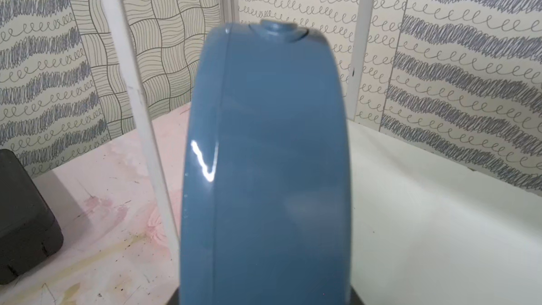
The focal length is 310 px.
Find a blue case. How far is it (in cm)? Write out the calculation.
Location: (266, 241)
Opposite edges: (182, 204), (351, 208)
Span in pixels = sqrt((351 - 182)^2 + (208 - 204)^2) = 169 px
Physical span ≈ 3.7 cm
Depth = focal length * physical span / span in pixels = 310 * 3.7 / 169 = 6.8 cm
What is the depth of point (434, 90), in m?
0.486
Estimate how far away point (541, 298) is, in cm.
15.7
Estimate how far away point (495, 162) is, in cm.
46.5
